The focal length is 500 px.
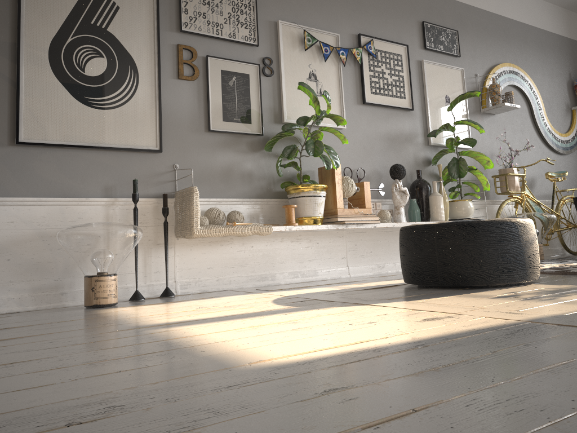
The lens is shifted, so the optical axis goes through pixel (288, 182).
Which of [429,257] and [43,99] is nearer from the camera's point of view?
[429,257]

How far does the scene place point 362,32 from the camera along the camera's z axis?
14.0 ft

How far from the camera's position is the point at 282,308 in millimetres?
2113

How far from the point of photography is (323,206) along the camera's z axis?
3.43 meters

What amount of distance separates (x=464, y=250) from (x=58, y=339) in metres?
1.84

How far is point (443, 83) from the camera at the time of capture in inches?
186

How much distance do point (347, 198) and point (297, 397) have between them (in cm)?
301

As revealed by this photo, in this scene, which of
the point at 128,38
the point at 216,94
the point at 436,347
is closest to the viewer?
the point at 436,347

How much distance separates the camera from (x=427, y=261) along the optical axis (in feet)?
8.47

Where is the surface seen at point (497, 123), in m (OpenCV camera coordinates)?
(2.15, -0.60, 5.13)

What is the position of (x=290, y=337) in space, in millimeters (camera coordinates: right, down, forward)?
(6, 449, 1445)

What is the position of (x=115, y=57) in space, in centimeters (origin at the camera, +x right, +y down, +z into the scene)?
(-106, -77, 305)

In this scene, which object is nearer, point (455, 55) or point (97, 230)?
point (97, 230)

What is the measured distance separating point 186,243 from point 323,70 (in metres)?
1.75

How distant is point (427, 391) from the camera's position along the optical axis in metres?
0.86

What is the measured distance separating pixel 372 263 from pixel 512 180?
176cm

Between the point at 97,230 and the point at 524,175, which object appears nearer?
the point at 97,230

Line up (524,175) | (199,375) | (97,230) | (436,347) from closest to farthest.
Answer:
1. (199,375)
2. (436,347)
3. (97,230)
4. (524,175)

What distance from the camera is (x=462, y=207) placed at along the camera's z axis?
424 centimetres

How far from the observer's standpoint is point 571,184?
18.9ft

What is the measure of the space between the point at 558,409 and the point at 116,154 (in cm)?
272

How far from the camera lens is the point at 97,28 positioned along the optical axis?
9.90ft

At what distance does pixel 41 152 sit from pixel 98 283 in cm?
83
